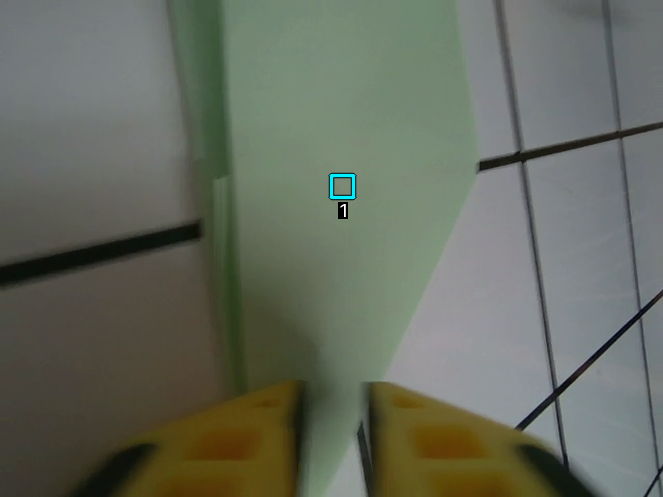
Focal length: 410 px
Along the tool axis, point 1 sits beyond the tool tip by 3.5 centimeters.
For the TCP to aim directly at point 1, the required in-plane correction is 0.2 centimeters to the right and 3.9 centimeters up.
